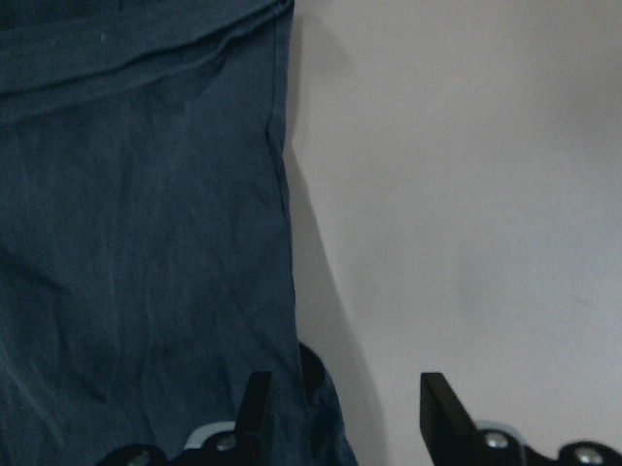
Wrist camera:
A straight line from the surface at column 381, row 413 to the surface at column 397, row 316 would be 4.6 cm long.
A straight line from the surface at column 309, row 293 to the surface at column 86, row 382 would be 11.7 cm long.
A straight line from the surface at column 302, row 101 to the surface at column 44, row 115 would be 13.2 cm long.
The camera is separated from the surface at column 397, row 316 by 21.3 cm.
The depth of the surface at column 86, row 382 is 21.8 cm.
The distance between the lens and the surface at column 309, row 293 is 21.8 cm.
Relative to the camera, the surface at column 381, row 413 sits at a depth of 21.0 cm.
